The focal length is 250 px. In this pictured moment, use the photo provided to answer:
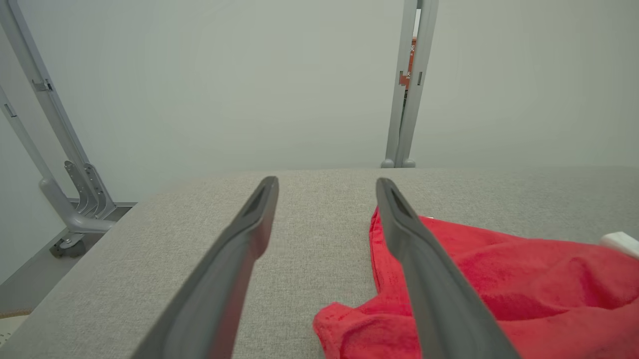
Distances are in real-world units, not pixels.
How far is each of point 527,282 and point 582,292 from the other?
4.1cm

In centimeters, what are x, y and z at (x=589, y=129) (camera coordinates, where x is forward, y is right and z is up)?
(69.5, 82.2, 12.9)

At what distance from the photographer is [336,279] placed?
0.814 feet

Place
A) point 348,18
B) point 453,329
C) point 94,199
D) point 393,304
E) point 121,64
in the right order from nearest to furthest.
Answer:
1. point 453,329
2. point 393,304
3. point 348,18
4. point 121,64
5. point 94,199

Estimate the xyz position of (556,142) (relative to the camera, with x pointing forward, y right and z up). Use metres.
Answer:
(0.720, 0.733, 0.091)

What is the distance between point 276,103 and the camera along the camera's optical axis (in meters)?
0.678

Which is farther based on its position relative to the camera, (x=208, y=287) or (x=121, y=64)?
(x=121, y=64)

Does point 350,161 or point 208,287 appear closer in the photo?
point 208,287

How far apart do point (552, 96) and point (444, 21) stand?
0.392 metres

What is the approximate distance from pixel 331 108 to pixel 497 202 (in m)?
0.461

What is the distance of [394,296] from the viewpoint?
8.29 inches

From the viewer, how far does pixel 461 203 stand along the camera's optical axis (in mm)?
351

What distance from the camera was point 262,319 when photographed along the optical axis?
0.714ft

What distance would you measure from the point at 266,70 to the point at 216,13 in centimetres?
16.8

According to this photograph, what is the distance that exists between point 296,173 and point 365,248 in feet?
0.698

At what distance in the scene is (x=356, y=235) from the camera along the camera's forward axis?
299 millimetres

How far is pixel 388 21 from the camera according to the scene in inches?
22.62

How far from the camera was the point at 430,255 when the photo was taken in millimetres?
70

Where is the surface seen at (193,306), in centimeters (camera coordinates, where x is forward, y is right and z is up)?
(5.6, -2.9, -3.2)

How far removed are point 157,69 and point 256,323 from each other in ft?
2.280

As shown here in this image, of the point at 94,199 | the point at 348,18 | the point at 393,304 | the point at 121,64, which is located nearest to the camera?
the point at 393,304

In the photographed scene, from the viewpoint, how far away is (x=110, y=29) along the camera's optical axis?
587mm

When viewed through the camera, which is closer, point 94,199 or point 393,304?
point 393,304
